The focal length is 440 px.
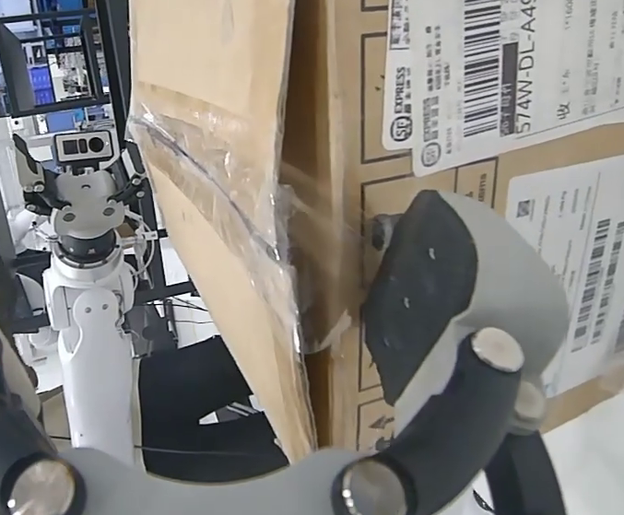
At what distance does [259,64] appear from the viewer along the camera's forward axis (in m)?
0.111

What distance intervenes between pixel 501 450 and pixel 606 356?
0.156m

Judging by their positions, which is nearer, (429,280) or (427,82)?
(429,280)

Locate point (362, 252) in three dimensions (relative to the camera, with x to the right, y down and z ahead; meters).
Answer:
(0.013, 0.000, 0.130)

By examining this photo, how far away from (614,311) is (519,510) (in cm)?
15.1

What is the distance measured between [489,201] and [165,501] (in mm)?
119

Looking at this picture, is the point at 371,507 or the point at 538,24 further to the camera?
the point at 538,24

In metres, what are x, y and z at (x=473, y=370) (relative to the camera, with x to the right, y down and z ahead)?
(0.023, 0.017, 0.075)

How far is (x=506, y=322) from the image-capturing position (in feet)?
0.270

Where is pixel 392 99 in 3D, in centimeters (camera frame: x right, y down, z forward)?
(2.0, -3.8, 11.2)

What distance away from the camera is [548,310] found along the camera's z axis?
84 millimetres

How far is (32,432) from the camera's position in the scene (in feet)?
0.213

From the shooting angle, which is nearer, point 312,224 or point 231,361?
point 312,224

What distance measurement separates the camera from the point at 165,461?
81.8 cm

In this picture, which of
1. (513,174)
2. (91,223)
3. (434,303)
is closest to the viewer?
(434,303)

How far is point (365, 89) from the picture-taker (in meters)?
0.107

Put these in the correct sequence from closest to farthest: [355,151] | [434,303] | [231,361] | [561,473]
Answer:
[434,303] < [355,151] < [561,473] < [231,361]

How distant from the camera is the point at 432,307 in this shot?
88mm

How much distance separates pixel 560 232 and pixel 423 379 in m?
0.111

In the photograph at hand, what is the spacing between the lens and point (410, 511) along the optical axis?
0.063m

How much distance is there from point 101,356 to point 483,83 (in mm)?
502

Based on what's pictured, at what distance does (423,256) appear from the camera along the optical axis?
95mm

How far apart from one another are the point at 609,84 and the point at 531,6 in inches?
1.80
